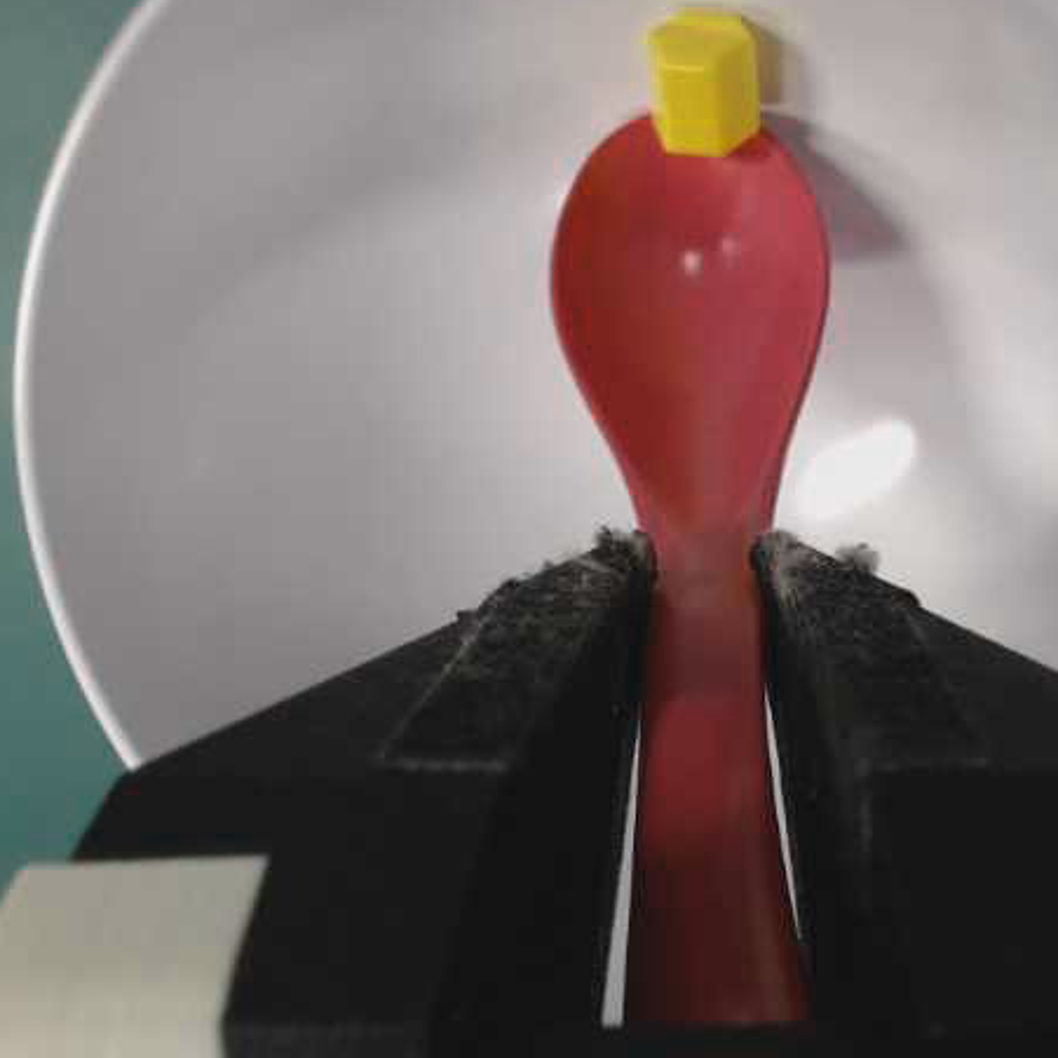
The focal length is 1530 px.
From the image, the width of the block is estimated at 0.5 in.
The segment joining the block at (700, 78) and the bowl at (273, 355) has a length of 3.1 in.
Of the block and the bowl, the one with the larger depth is the bowl.
